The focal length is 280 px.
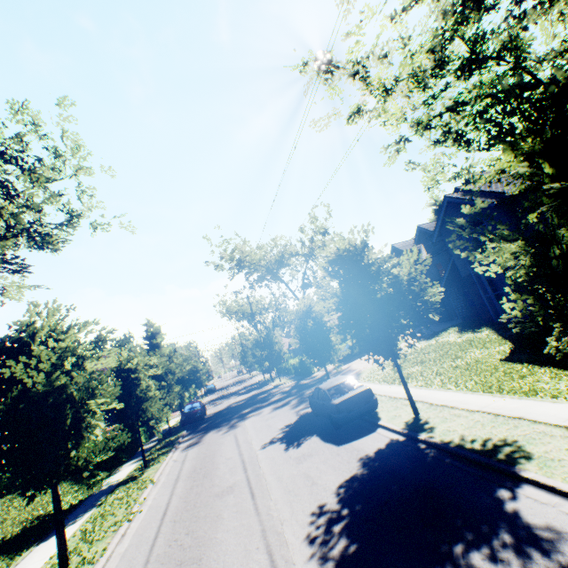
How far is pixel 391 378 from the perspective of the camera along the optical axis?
673 inches

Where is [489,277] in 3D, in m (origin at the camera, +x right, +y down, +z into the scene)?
(15.09, -0.49, 20.86)

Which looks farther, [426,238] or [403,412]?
[426,238]

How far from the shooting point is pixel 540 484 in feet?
16.4

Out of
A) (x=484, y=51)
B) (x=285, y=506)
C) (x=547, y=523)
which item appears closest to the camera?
(x=547, y=523)

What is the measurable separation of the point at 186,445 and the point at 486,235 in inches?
760

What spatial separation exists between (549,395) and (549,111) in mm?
9280

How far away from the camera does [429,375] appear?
14.8 metres

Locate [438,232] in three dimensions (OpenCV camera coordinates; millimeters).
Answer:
(11273, -3714, 20672)

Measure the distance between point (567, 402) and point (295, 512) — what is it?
750cm

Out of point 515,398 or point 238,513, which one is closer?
point 238,513

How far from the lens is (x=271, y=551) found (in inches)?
223

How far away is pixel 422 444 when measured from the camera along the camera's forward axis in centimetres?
799

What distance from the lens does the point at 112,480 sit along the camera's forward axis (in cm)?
1466

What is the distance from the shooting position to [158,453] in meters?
16.9

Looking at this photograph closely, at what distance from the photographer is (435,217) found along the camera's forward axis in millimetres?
61750

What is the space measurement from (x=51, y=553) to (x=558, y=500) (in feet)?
42.7

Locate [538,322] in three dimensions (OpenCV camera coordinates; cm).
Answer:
(361, 55, 403)

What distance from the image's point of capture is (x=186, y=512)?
8555 millimetres

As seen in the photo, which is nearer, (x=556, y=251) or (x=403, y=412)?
(x=556, y=251)

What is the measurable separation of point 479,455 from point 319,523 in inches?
151

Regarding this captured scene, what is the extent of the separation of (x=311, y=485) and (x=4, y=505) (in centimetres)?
1770

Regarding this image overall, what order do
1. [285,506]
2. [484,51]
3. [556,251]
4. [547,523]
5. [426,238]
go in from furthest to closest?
[426,238] > [484,51] > [285,506] > [547,523] > [556,251]
